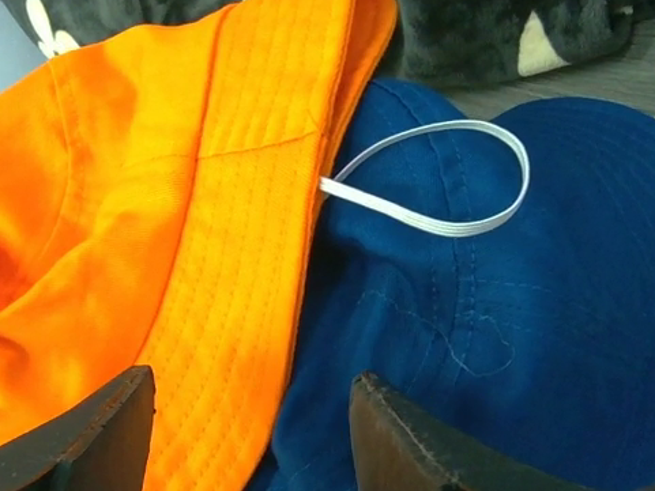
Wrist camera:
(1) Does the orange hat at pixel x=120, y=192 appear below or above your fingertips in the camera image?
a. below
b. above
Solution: b
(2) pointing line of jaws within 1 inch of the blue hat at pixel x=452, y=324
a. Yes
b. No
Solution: b
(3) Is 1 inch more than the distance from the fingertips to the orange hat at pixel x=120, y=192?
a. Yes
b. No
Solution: b
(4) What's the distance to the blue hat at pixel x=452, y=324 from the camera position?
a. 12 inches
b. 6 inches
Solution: b
